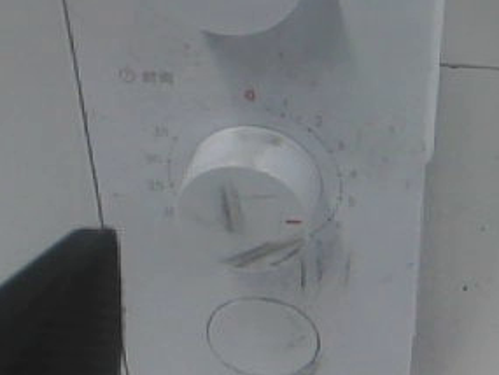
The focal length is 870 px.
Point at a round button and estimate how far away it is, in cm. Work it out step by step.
Location: (263, 339)
Edges: (209, 338), (317, 338)
Span in pixels = 317 − 209 = 108 px
True span ≈ 3.5 cm
Distance from the camera = focal length × true span / span in pixels = 870 × 3.5 / 108 = 28.2 cm
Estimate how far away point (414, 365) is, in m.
0.327
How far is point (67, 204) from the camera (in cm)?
25.6
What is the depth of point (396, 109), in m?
0.228
